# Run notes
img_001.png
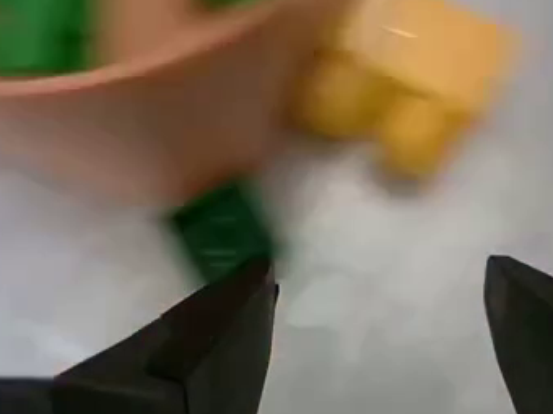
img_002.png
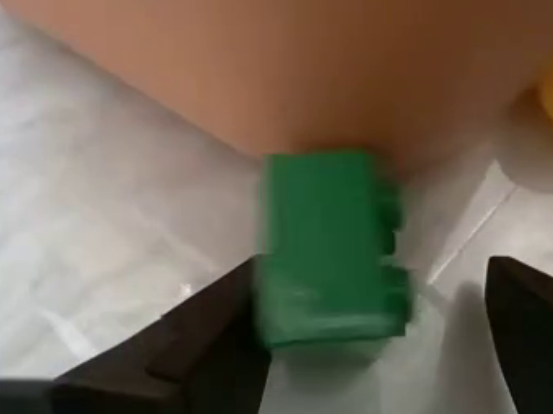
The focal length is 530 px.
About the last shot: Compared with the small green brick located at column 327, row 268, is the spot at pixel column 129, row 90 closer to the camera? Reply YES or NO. NO
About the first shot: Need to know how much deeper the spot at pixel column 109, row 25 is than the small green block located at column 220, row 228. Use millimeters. Roughly 42 mm
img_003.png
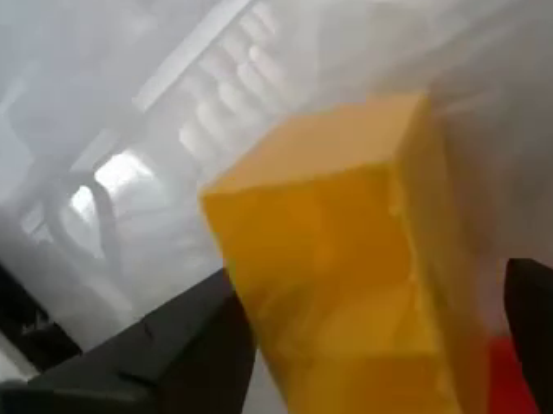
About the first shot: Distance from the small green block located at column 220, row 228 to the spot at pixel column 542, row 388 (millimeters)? Roughly 116 mm
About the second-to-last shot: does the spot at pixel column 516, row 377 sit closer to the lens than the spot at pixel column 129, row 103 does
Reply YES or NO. YES
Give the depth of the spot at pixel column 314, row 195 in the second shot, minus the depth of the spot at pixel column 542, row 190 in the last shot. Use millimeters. -46 mm
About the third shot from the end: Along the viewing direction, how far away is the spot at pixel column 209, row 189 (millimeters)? Roughly 178 mm
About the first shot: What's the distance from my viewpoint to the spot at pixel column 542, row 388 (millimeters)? Roughly 80 mm
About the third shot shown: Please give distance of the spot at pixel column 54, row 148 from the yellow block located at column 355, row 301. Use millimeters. Roughly 143 mm
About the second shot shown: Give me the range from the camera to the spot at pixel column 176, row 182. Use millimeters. Roughly 129 mm
